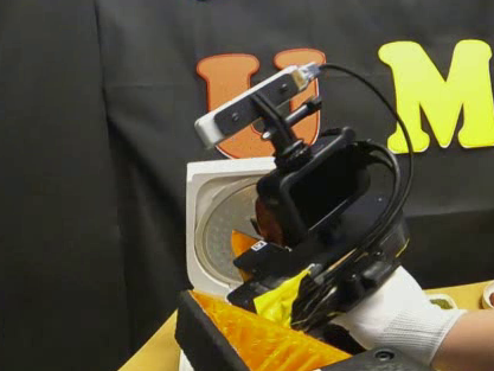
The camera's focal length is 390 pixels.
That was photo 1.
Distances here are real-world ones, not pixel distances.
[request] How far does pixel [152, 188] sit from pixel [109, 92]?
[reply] Approximately 31.2 cm
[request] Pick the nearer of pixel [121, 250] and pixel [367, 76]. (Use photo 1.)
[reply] Pixel [367, 76]
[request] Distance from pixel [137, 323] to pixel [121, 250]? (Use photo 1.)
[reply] Approximately 25.6 cm
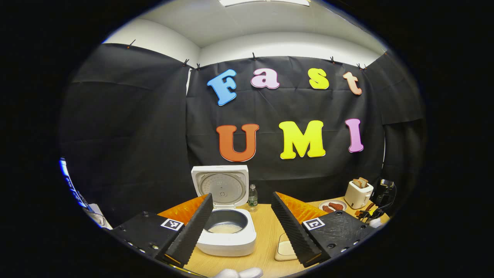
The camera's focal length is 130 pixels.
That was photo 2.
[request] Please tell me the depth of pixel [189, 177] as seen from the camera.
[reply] Approximately 86.8 cm
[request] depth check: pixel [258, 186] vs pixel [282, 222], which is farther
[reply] Pixel [258, 186]
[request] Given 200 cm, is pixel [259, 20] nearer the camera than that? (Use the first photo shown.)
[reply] Yes
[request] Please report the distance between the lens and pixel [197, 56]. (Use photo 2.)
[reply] Approximately 133.3 cm
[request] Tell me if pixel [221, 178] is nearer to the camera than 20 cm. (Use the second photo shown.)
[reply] No
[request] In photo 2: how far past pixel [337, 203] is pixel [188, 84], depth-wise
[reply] Approximately 41.0 cm
